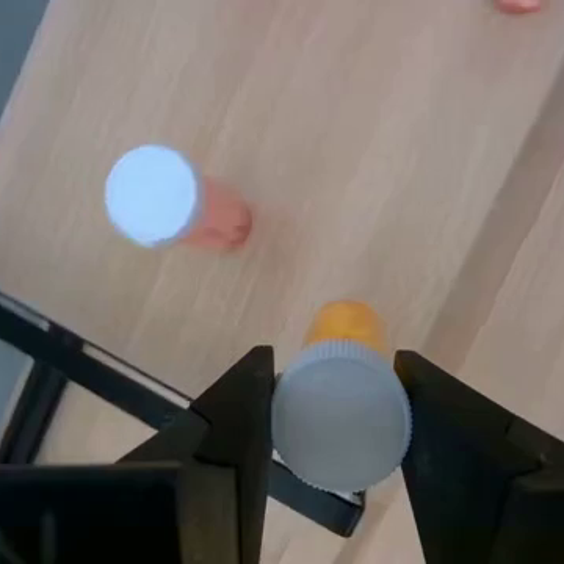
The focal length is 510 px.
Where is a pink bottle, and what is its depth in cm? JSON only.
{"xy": [169, 206], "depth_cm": 13.3}
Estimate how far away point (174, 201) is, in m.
0.13
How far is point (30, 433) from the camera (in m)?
0.38
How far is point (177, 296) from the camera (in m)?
0.20
